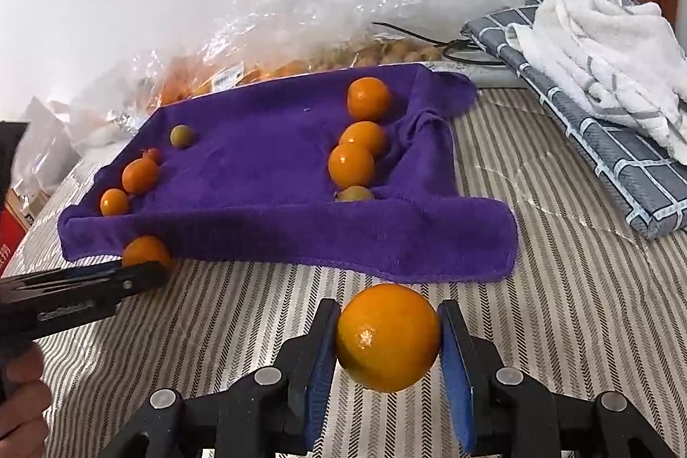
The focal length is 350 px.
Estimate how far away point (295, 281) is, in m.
0.205
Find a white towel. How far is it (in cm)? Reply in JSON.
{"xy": [612, 55], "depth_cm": 21.1}
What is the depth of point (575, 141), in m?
0.235
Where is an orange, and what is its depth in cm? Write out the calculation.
Location: (389, 335)
Edges: (344, 308), (431, 366)
Size in the image = √((431 - 344)² + (366 - 308)²) = 105 px
True size ≈ 3.2 cm
Depth = focal length · true size / size in the image = 350 · 3.2 / 105 = 10.7 cm
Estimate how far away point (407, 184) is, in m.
0.202
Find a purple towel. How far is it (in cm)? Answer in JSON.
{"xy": [249, 192], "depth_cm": 26.5}
